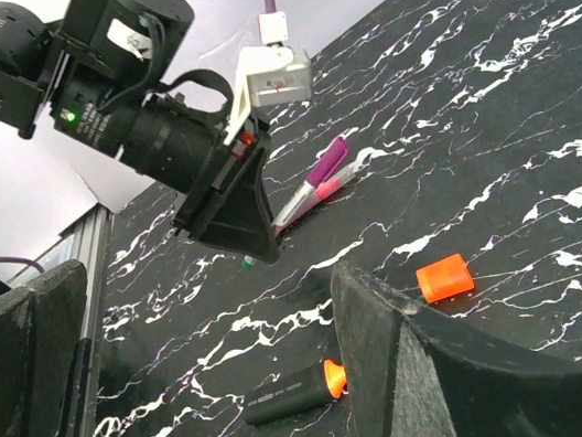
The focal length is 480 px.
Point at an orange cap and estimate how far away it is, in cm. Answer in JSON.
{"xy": [443, 279], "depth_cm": 31.4}
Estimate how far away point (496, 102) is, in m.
0.398
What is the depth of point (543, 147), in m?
0.342
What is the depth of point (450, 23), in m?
0.506
